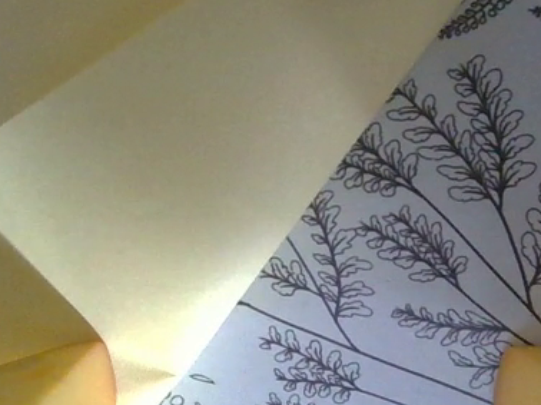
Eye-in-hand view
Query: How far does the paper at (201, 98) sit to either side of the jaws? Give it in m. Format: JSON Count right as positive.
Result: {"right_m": -0.016}
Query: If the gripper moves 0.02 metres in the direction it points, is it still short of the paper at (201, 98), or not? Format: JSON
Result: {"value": false}
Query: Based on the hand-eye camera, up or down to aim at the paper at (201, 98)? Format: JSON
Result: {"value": "up"}
